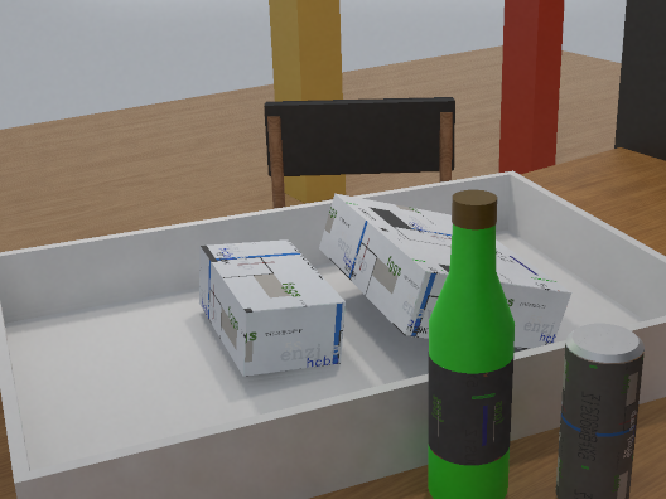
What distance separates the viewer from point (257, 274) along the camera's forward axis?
92.0cm

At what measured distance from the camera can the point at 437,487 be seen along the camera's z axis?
703 millimetres

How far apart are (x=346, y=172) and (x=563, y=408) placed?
1553mm

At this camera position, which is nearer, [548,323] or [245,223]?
[548,323]

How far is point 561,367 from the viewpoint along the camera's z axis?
2.510 feet

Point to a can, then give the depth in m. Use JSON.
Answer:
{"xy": [598, 418], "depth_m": 0.643}

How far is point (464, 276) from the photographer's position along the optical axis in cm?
63.9

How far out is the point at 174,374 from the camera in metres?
0.889

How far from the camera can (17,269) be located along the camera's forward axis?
98.3cm

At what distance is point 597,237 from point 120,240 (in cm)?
49.4

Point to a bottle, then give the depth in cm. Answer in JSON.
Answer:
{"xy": [471, 366], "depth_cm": 64.8}

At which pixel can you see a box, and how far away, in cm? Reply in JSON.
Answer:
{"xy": [419, 263], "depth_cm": 83.0}

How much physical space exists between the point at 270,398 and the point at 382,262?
0.520ft

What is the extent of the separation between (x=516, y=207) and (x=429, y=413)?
512mm

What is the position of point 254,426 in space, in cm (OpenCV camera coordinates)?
(-5.4, 12.3, 67.9)

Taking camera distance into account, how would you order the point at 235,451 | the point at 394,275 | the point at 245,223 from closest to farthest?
1. the point at 235,451
2. the point at 394,275
3. the point at 245,223

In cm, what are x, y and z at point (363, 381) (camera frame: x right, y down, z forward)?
(2.8, 11.7, 86.4)

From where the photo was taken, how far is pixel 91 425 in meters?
0.819

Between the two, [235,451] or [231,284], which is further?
[231,284]

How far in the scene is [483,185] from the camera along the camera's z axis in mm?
1145
